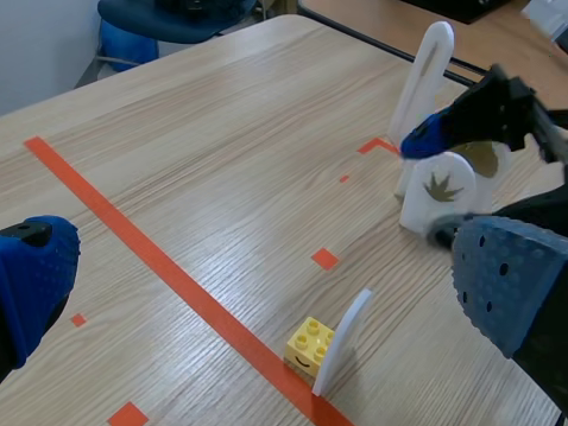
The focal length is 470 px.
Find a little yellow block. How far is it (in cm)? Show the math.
Location: (309, 344)
Opposite edges: (297, 366), (322, 324)
Size in pixels = √((322 − 297)² + (366 − 324)²) = 49 px
True size ≈ 3.6 cm
Distance from the camera = focal length × true size / size in pixels = 470 × 3.6 / 49 = 34.5 cm
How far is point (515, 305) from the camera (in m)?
0.090
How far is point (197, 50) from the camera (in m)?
0.696
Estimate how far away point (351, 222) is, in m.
0.462
